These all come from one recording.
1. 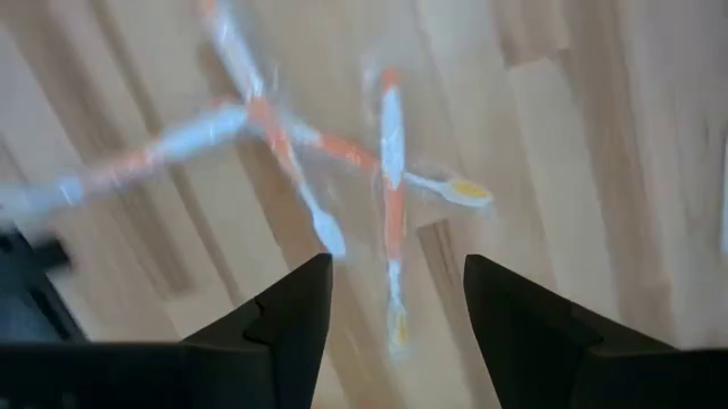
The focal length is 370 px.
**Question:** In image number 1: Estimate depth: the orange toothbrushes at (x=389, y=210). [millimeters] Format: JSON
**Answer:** {"estimate_mm": 245}

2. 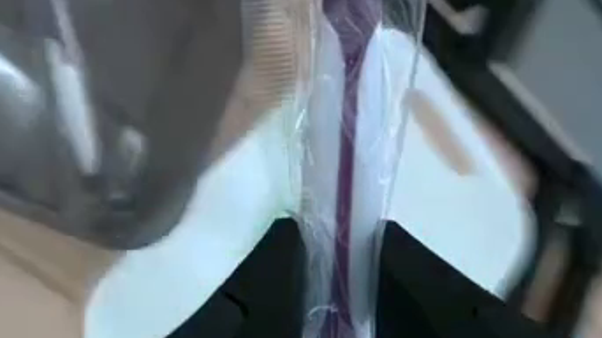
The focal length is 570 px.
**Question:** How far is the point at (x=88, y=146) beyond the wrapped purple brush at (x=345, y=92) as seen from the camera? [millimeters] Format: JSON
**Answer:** {"estimate_mm": 169}

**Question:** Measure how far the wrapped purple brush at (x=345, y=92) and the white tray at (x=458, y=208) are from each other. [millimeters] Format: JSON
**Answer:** {"estimate_mm": 225}

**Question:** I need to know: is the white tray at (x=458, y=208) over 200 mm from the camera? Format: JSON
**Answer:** {"estimate": true}

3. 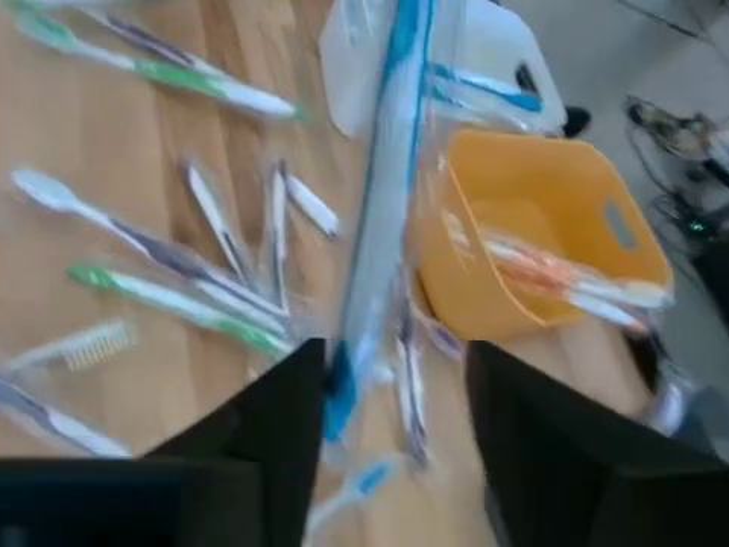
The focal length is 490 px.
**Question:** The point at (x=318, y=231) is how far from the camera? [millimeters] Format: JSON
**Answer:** {"estimate_mm": 342}

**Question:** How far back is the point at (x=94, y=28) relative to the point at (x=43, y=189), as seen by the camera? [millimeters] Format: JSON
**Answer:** {"estimate_mm": 67}

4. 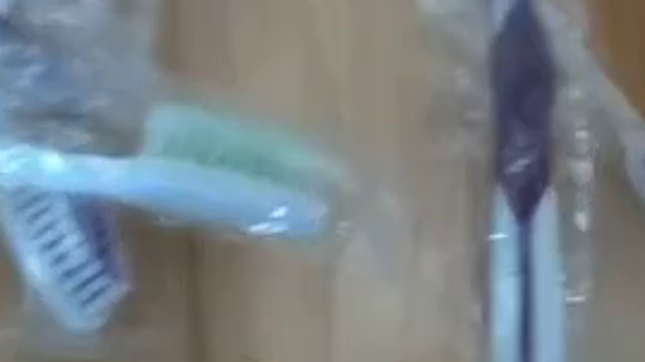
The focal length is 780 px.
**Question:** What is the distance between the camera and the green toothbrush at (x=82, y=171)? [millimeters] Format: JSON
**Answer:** {"estimate_mm": 133}

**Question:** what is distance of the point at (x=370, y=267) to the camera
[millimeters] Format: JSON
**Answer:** {"estimate_mm": 147}

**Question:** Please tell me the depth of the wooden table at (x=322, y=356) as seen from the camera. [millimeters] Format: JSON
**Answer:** {"estimate_mm": 144}

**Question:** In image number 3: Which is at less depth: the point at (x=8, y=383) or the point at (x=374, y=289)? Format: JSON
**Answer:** {"estimate": "point at (x=374, y=289)"}

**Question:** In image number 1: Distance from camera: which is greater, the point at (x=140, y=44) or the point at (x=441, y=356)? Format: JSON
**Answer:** {"estimate": "point at (x=441, y=356)"}

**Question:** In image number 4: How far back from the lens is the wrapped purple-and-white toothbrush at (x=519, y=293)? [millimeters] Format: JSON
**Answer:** {"estimate_mm": 149}

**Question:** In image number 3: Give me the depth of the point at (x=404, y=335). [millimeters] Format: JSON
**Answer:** {"estimate_mm": 330}

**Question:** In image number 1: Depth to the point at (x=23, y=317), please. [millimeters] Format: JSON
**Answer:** {"estimate_mm": 233}

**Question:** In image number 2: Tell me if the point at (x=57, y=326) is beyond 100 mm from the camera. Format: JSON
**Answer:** {"estimate": true}

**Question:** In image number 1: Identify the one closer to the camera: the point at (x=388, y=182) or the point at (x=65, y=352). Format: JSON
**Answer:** {"estimate": "point at (x=65, y=352)"}

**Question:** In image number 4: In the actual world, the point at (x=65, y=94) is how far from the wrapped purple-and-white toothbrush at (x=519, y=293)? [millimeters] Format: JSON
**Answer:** {"estimate_mm": 92}

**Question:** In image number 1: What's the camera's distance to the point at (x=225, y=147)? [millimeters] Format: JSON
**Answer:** {"estimate_mm": 224}

